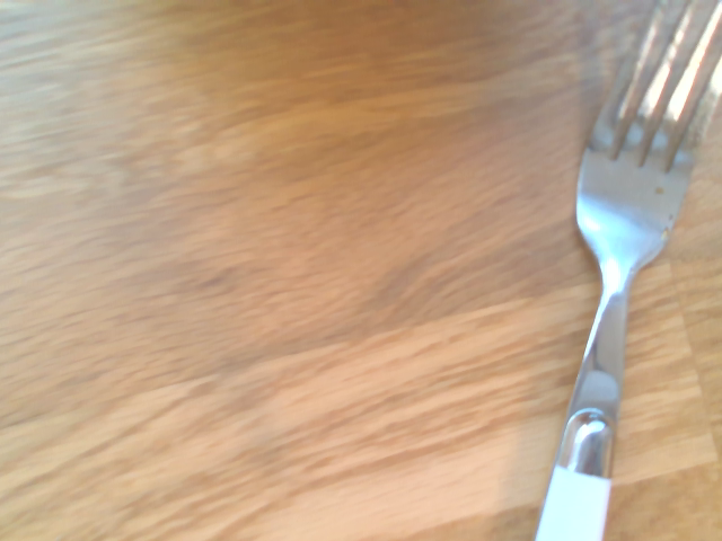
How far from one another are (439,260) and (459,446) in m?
0.04

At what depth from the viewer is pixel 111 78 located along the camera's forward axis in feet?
0.50

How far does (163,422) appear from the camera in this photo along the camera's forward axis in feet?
0.49

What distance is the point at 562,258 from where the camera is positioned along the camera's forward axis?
156 mm

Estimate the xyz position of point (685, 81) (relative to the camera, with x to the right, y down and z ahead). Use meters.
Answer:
(0.073, -0.041, 0.156)

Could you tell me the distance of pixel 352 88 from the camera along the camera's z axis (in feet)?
0.51

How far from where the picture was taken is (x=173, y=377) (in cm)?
15.0

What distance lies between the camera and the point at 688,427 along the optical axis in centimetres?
15.5

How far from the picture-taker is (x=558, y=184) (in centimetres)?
15.7

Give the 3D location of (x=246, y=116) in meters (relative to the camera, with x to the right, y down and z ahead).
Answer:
(-0.026, -0.033, 0.153)

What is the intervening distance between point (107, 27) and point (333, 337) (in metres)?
0.09

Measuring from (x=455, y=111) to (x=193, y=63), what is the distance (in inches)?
2.34

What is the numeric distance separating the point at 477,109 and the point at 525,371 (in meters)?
0.06

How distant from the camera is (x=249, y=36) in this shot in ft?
0.50

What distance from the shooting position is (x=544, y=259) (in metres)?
0.16

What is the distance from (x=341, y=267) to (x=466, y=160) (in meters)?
0.04

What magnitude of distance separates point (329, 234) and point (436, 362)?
0.122 ft

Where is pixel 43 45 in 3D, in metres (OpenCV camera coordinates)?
(-0.070, -0.048, 0.152)
